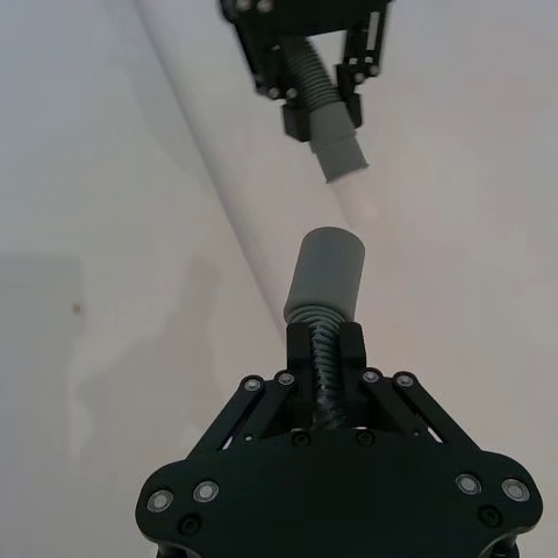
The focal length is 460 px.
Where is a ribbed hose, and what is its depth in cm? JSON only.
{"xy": [317, 92], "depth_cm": 20.3}
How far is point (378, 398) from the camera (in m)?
0.144
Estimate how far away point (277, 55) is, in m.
0.195
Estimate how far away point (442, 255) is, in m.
0.355
